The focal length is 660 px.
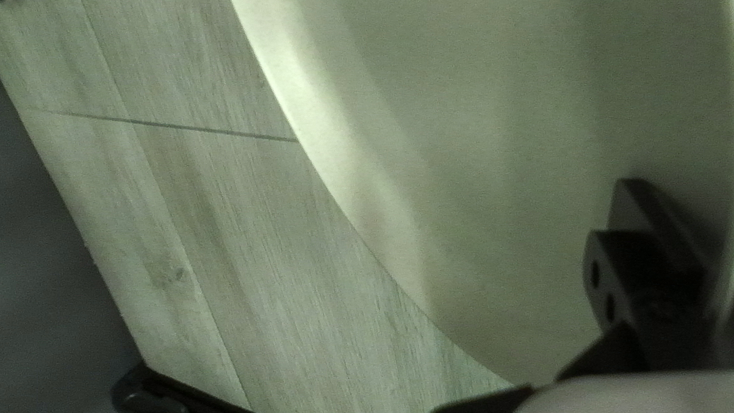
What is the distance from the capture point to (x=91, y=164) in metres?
0.53

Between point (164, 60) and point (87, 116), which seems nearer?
point (164, 60)

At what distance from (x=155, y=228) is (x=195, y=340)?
12.1 cm

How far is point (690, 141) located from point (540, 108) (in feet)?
0.17

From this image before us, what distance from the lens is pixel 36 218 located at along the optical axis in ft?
2.03

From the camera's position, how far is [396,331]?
42.0 centimetres

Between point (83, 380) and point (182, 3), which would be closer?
point (182, 3)

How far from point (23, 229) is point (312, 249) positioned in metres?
0.33

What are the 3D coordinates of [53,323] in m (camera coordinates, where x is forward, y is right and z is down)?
(0.639, -0.293, 0.111)

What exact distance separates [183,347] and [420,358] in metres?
0.28

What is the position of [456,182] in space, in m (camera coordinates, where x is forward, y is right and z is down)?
(0.225, 0.031, -0.008)

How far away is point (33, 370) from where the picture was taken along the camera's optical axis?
63.2cm

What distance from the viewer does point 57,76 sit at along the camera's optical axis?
0.49 metres

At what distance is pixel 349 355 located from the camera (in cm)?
46.4

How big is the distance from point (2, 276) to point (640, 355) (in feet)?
2.04

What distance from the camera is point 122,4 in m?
0.41

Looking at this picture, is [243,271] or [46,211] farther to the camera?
[46,211]

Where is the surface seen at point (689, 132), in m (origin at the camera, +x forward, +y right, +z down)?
(0.124, 0.063, -0.014)

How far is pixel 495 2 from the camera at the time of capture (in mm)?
170

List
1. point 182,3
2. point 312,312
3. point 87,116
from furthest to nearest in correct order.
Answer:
point 87,116, point 312,312, point 182,3

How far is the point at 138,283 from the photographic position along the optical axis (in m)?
0.60

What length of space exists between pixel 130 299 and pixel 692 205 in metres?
0.57

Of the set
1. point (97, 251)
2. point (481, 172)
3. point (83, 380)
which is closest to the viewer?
point (481, 172)
